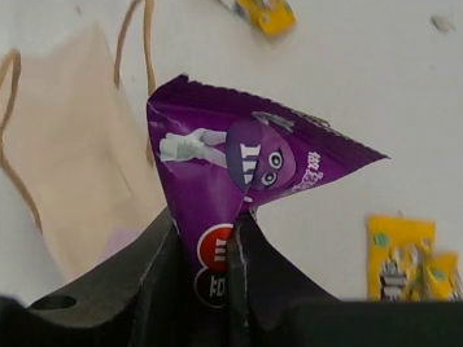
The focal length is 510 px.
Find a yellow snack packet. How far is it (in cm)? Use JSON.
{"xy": [401, 244], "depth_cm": 49.3}
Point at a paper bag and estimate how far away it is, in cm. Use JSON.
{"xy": [101, 174], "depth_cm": 46.7}
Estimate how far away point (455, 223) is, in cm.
53.0
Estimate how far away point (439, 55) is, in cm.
61.6
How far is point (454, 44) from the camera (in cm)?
62.6
